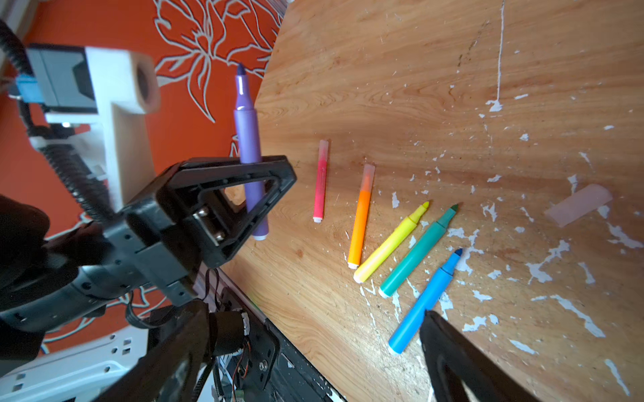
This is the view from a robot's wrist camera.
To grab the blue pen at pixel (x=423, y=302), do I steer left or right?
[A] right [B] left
[A]

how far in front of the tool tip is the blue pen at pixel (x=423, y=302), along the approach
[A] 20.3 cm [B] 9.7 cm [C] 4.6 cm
[B]

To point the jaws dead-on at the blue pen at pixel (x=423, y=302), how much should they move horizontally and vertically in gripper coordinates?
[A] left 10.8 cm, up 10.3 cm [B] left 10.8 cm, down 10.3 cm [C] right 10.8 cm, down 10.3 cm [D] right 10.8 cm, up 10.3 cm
[C]

